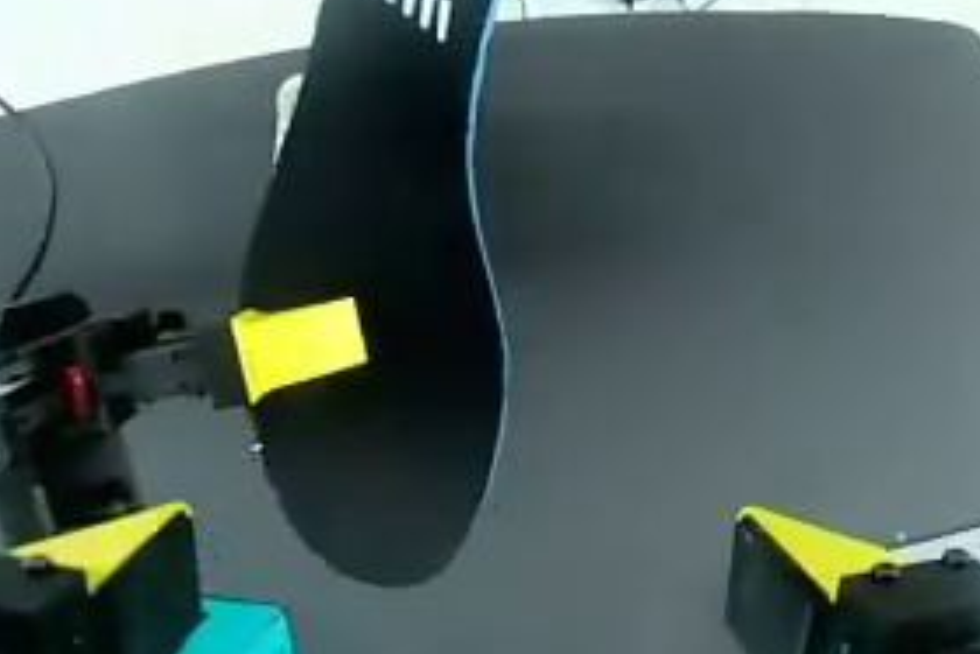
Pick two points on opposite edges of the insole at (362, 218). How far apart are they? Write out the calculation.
True size ≈ 7.2 cm
Edge pixels: (260, 218), (477, 218)
Apparent size = 477 - 260 = 217 px
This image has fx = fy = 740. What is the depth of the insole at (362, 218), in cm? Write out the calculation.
Depth = focal length * true size / apparent size = 740 * 7.2 / 217 = 24.6 cm
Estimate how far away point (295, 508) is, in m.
0.247
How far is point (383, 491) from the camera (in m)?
0.241
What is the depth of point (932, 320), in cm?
44.3
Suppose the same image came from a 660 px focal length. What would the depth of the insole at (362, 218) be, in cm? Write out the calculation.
Depth = focal length * true size / apparent size = 660 * 7.2 / 217 = 21.9 cm
